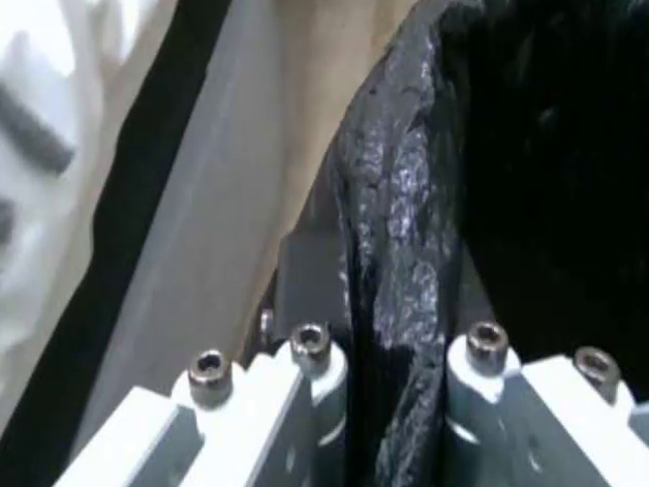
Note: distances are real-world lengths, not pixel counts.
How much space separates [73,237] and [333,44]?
720 mm

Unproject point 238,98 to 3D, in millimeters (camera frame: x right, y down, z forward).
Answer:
(-115, -145, 665)

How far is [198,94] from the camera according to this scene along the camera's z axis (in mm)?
619

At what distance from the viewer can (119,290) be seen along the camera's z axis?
0.44 metres

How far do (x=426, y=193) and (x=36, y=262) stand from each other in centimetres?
25.9

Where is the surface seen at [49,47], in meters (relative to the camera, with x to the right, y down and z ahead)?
(-0.165, -0.088, 0.296)

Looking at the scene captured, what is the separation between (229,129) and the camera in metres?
0.64

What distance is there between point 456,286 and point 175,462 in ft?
0.18

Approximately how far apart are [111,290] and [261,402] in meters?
0.39

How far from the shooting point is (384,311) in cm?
9.7

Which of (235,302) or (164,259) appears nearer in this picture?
(164,259)

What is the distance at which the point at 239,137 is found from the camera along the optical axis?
25.93 inches

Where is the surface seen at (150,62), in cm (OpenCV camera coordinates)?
(-16.5, -12.9, 47.2)

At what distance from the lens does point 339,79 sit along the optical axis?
900mm

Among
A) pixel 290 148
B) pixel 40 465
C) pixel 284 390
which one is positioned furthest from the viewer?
pixel 290 148

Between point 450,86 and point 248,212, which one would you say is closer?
point 450,86

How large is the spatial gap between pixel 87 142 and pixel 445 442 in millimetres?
299

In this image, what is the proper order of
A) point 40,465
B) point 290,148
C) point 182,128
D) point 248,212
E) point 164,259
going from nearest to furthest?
point 40,465 < point 164,259 < point 182,128 < point 248,212 < point 290,148

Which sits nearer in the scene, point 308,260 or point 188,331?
point 308,260

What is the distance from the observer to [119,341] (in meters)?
0.43

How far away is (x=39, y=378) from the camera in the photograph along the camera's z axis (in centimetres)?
34.3

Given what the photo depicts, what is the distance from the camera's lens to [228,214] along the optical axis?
619 millimetres

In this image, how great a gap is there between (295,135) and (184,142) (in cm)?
28.9
